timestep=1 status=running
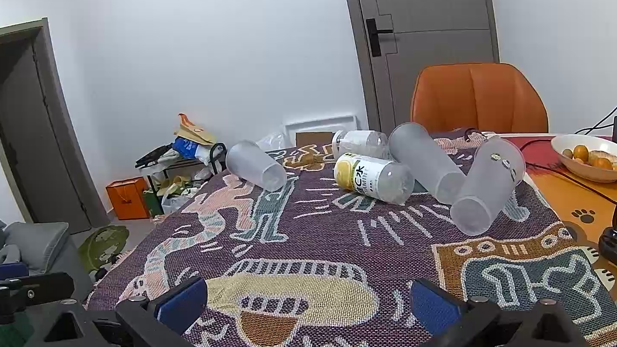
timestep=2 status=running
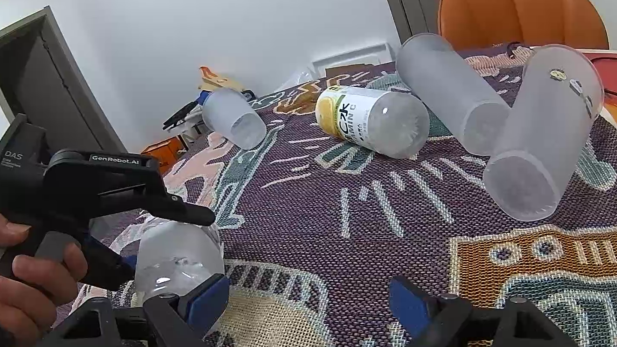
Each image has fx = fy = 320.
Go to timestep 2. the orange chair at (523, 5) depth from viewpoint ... 54.5 cm
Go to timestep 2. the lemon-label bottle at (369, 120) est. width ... 5.7 cm
